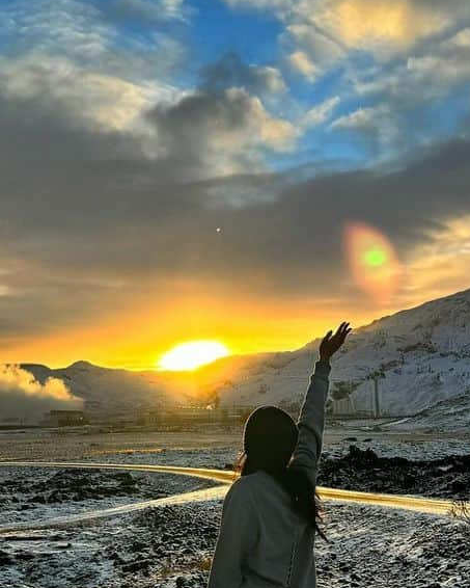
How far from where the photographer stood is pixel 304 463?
5142mm

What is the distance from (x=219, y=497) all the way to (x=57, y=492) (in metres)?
9.50

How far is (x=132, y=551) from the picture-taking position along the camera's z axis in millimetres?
23546

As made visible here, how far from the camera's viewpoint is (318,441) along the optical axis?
5.53m

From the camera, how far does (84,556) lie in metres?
22.7

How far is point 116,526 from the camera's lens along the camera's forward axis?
28714 millimetres

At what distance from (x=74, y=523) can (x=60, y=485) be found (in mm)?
14311

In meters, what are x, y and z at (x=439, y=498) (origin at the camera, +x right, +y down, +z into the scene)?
(9.38, 9.44, 34.98)

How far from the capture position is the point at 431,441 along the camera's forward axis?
218ft

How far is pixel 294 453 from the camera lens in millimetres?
5248

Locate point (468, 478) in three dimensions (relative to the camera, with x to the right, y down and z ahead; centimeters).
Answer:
(1155, 920, 3773)

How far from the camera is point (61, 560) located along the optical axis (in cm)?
2180

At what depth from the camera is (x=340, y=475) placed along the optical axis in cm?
4506

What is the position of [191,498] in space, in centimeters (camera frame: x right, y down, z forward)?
(-197, 953, 3586)
